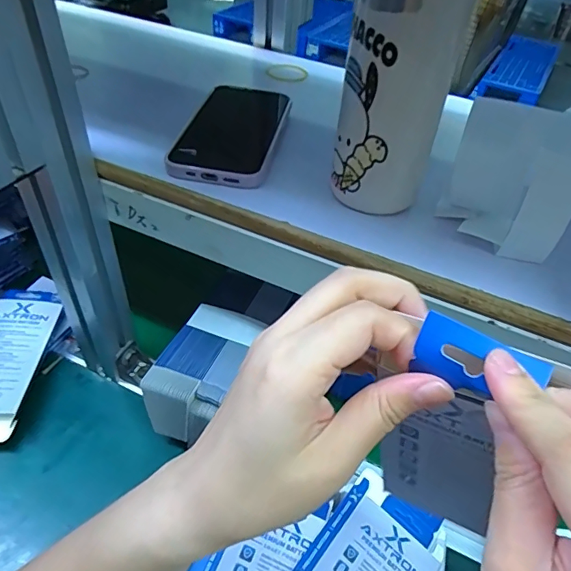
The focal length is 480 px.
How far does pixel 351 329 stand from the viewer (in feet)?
0.597

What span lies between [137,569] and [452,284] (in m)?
0.226

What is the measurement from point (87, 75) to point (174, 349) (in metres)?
0.286

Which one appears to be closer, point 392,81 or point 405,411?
point 405,411

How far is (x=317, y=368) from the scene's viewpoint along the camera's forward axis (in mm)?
176

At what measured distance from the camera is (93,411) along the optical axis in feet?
1.539

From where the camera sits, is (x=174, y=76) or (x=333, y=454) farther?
(x=174, y=76)

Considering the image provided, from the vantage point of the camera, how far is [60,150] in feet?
1.080

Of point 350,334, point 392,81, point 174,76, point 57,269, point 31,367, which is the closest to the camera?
point 350,334

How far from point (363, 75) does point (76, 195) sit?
222 mm

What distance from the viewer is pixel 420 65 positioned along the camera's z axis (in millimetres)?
264

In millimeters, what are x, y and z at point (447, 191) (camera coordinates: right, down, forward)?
(116, -67, 339)

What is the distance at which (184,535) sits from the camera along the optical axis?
193mm

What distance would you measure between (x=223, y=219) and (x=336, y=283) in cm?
15.9

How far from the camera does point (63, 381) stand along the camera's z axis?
49.1 cm

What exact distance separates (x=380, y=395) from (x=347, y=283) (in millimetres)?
47

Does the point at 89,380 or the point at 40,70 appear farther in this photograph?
the point at 89,380

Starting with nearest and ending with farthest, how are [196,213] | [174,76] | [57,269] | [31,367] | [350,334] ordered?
[350,334]
[196,213]
[57,269]
[31,367]
[174,76]

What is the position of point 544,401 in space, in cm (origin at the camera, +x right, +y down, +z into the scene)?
(8.6, 3.9, 15.7)

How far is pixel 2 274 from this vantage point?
1.848ft

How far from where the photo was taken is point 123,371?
0.487m

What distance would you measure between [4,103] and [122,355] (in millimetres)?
259

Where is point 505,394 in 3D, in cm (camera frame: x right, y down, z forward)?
(7.5, 3.7, 16.1)
